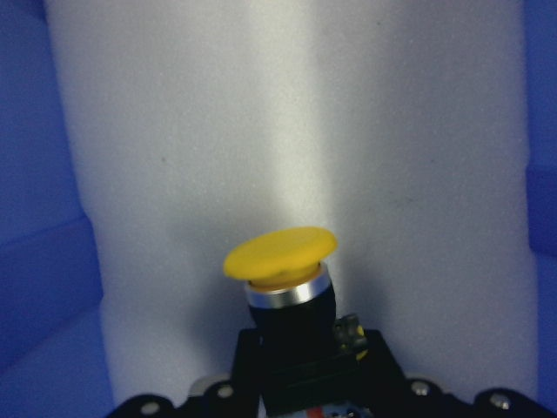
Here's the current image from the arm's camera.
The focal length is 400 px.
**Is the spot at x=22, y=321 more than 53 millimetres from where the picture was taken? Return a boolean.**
True

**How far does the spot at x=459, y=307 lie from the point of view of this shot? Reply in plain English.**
Depth: 169 millimetres.

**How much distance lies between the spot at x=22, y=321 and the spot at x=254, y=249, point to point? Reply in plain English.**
About 75 millimetres.

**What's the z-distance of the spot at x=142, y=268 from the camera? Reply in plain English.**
Roughly 162 millimetres.

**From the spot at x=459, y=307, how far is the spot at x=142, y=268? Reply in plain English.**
Just about 132 millimetres.

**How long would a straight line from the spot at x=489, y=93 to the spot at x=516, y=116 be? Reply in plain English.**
About 14 millimetres.

